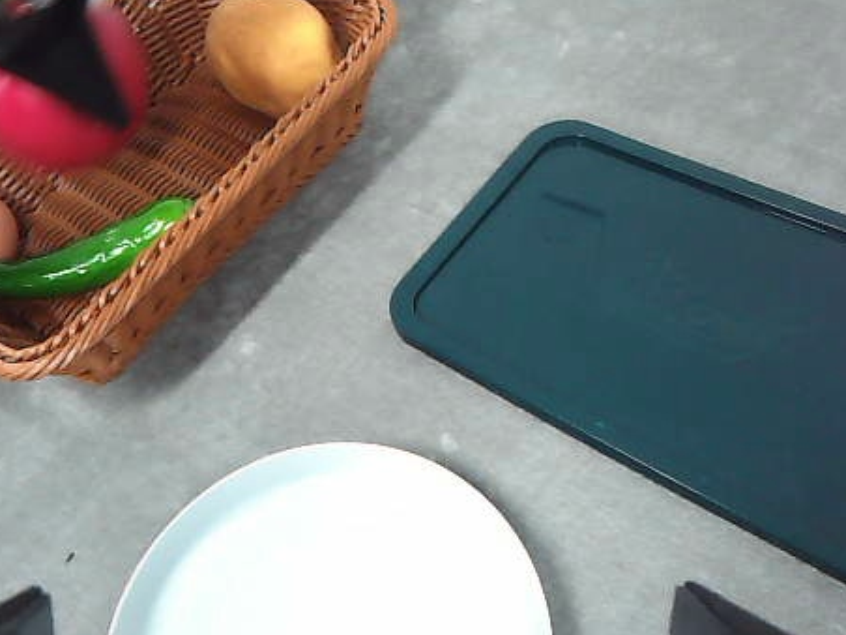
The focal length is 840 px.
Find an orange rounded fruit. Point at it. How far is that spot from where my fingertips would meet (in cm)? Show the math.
Where the fingertips would meet: at (367, 612), depth ≈ 12.3 cm
Orange rounded fruit: at (268, 47), depth ≈ 46.0 cm
Forward = object depth − fingertip depth = 46.0 − 12.3 = 33.7 cm
Right of the fingertips ≈ -5.1 cm
Down from the fingertips ≈ -22.6 cm
Distance = √(forward² + right² + down²) = √(33.7² + (-5.1)² + (-22.6)²) = 40.9 cm
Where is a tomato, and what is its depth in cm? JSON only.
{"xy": [49, 103], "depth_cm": 38.2}
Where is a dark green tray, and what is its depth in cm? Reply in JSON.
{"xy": [684, 338], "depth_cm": 38.8}
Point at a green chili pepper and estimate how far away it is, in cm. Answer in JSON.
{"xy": [57, 261], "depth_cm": 45.5}
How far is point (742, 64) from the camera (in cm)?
46.9
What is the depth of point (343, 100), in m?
0.458
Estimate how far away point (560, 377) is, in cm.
39.1
